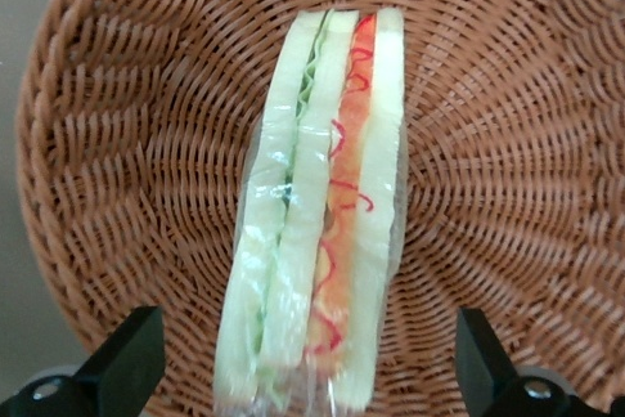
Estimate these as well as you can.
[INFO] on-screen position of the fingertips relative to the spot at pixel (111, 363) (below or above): Above.
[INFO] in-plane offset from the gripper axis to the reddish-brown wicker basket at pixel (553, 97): 10.6 cm to the right, then 6.8 cm up.
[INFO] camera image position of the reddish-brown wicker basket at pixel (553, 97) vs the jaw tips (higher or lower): Higher.
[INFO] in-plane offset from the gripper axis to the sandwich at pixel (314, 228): 0.1 cm to the right, then 3.0 cm up.
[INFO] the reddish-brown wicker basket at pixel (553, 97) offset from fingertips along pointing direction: 7.7 cm.
